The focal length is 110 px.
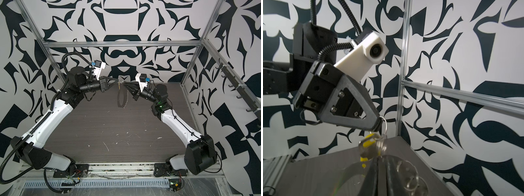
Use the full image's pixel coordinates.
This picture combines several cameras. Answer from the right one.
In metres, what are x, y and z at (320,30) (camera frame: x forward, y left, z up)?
(0.174, 0.123, 0.106)

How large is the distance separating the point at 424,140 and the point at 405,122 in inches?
7.96

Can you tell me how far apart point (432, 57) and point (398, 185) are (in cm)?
62.6

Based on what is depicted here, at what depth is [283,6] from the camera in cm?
46.0

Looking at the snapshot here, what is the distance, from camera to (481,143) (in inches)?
17.47

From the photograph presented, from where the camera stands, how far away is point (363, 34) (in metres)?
0.17

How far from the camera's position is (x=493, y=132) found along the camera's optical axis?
1.354 ft

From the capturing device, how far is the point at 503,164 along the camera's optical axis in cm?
39.4

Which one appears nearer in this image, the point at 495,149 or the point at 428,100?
the point at 495,149

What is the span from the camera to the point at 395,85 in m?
0.84

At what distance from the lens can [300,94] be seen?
0.12m

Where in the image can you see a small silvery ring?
[384,124]

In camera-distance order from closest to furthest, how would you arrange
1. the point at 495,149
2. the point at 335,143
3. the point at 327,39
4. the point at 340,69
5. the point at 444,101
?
1. the point at 340,69
2. the point at 327,39
3. the point at 495,149
4. the point at 444,101
5. the point at 335,143

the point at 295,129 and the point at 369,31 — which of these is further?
the point at 295,129

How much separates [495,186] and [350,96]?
0.57 metres

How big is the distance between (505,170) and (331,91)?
0.56 m

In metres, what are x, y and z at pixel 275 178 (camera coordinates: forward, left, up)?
(0.457, 0.555, -0.353)

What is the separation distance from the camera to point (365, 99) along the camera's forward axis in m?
0.13
